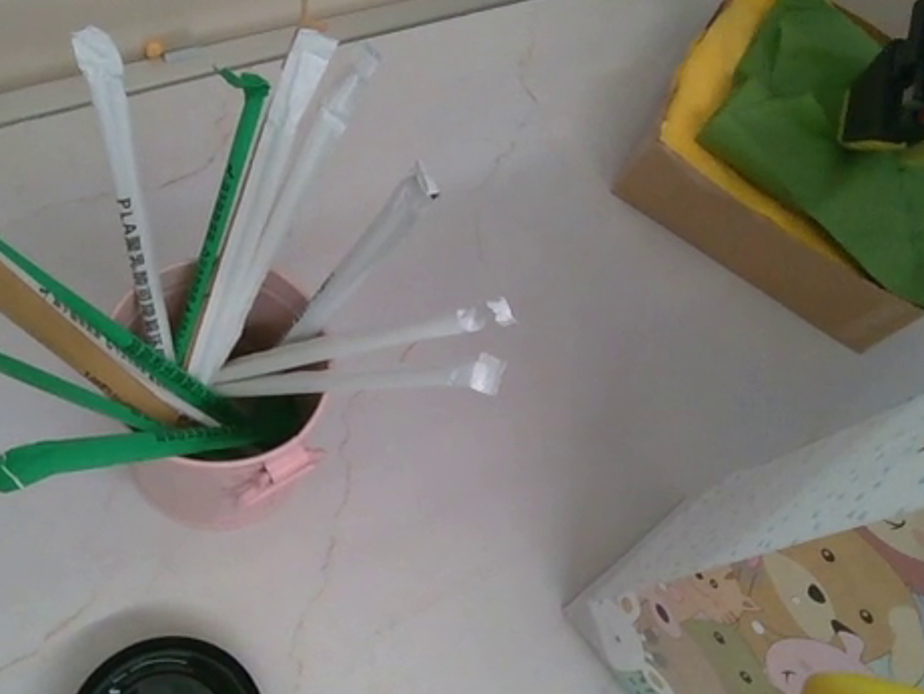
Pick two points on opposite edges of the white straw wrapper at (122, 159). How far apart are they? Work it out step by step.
Real size ≈ 12.9 cm
Endpoints: (90, 26), (171, 357)
Size in pixels = sqrt((171 - 90)^2 + (357 - 26)^2) = 341 px
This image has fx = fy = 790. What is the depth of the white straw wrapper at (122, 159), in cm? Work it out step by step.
Distance = focal length * real size / size in pixels = 790 * 12.9 / 341 = 29.9 cm
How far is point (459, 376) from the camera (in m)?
0.27
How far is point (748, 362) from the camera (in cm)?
51.3
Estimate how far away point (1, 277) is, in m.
0.23
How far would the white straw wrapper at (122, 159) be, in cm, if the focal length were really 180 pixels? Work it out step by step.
Distance = focal length * real size / size in pixels = 180 * 12.9 / 341 = 6.8 cm
